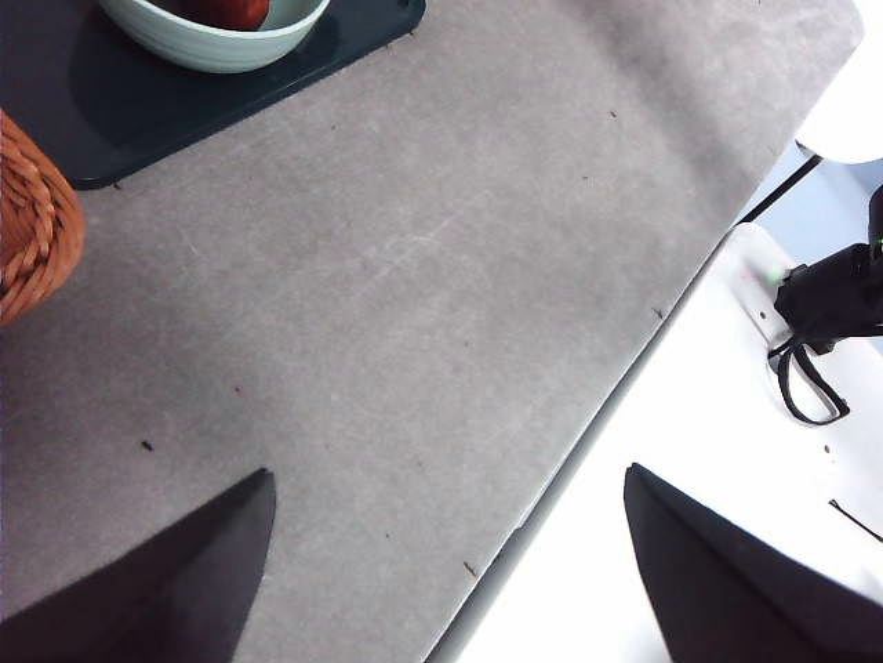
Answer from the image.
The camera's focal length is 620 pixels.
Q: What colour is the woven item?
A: Orange-brown
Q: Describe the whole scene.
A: A wrist or gripper camera looks at a mostly empty grey surface, with two dark gripper fingers showing at the bottom. At the left are part of an orange-brown woven basket and a dark tray holding a pale bowl with something red inside. On the right, past the edge of the grey surface, is a bright white area with some black equipment and a strap or cable.
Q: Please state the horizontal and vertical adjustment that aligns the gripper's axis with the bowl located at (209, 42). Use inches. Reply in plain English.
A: Translate 4.3 inches to the left and 3.7 inches up.
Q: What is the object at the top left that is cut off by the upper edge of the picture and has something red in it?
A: A pale green bowl
